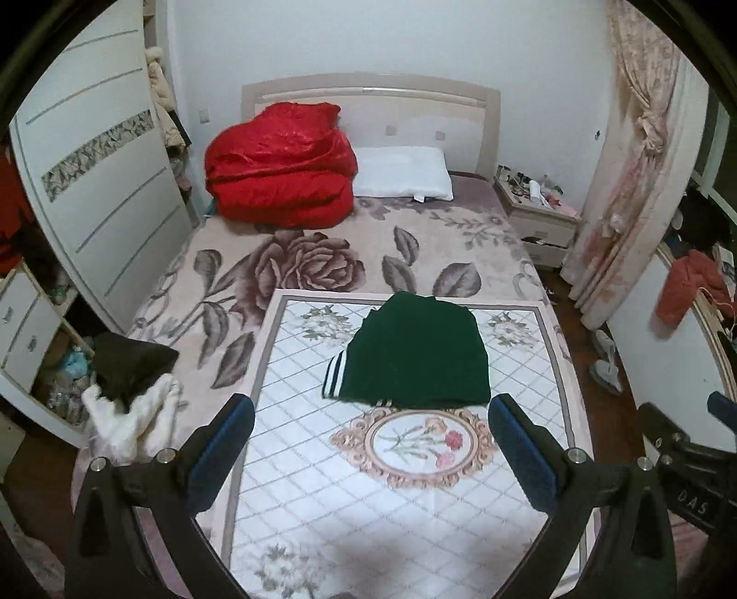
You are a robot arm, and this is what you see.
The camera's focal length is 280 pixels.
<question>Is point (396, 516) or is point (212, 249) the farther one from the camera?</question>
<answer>point (212, 249)</answer>
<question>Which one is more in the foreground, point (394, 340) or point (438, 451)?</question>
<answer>point (438, 451)</answer>
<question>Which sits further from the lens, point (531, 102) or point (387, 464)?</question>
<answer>point (531, 102)</answer>
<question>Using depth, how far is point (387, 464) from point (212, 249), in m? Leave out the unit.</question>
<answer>0.959</answer>
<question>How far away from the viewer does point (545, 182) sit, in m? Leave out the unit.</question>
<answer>1.282</answer>
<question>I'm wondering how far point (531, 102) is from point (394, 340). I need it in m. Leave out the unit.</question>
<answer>1.484</answer>
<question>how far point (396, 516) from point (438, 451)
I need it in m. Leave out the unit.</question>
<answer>0.162</answer>
